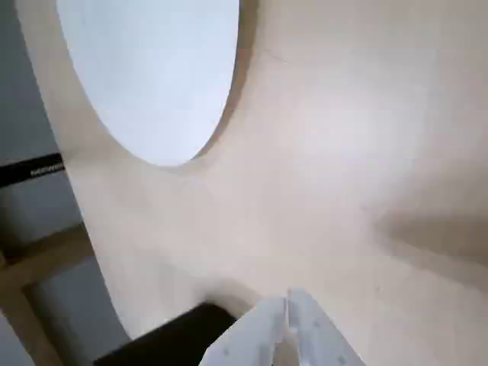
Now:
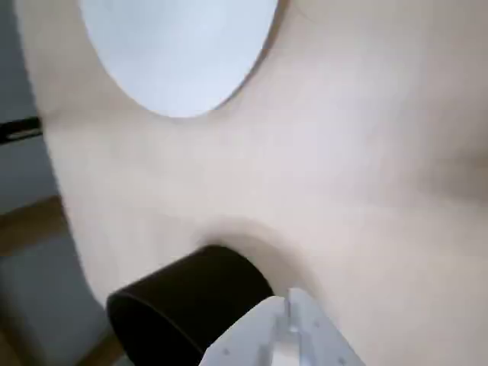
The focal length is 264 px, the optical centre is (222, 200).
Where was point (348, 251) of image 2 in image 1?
[355, 327]
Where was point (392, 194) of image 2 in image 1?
[404, 264]
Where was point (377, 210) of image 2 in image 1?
[387, 282]
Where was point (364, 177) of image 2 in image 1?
[365, 239]
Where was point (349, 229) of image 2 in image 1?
[353, 301]
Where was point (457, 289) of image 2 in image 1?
out of view
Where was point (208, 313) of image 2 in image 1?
out of view
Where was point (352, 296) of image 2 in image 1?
out of view
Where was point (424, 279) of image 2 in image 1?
out of view
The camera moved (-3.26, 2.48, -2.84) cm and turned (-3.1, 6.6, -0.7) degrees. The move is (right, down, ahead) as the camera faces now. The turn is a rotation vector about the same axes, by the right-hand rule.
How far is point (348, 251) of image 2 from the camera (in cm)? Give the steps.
Same point in image 1: (355, 327)
Lens distortion: small
Without the rotation = (355, 327) rotated by (3.1, -6.6, 0.7) degrees = (315, 306)
Shift in y = 306 - 251 = 55 px
Pixels from centre = 306 - 200 = 106 px
Depth = (focal length × move down - pixels from centre × move ahead) / shift = (264 × 2.48 - 106 × (-2.84)) / 55 = (654.72 - (-301.04)) / 55 = 955.76 / 55 = 17.4 cm
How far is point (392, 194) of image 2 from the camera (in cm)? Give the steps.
Same point in image 1: (404, 264)
Lens distortion: small
Without the rotation = (404, 264) rotated by (3.1, -6.6, 0.7) degrees = (360, 247)
Shift in y = 247 - 194 = 53 px
Pixels from centre = 247 - 200 = 47 px
Depth = (focal length × move down - pixels from centre × move ahead) / shift = (264 × 2.48 - 47 × (-2.84)) / 53 = (654.72 - (-133.48)) / 53 = 788.2 / 53 = 14.9 cm
